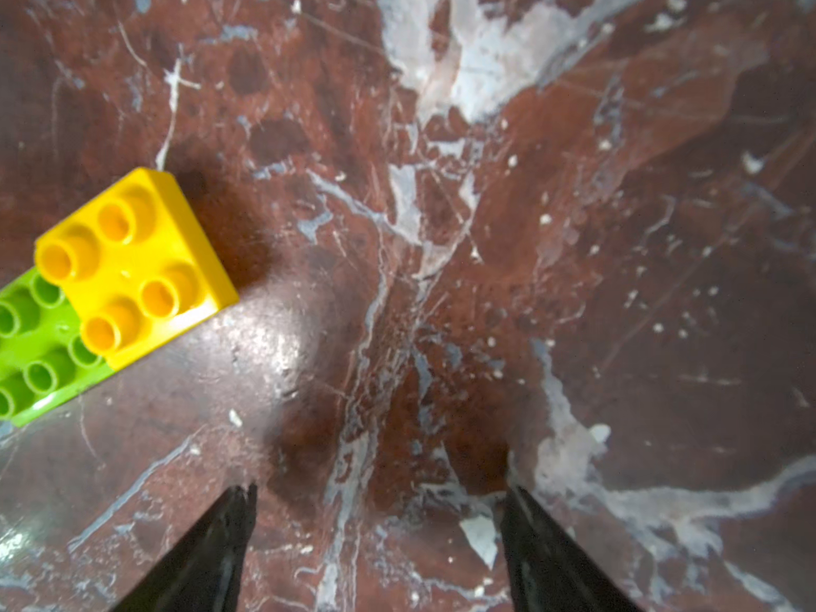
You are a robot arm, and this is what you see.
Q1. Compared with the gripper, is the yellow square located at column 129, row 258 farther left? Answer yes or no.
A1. Yes.

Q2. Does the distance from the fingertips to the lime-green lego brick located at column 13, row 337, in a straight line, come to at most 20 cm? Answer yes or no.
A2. Yes.

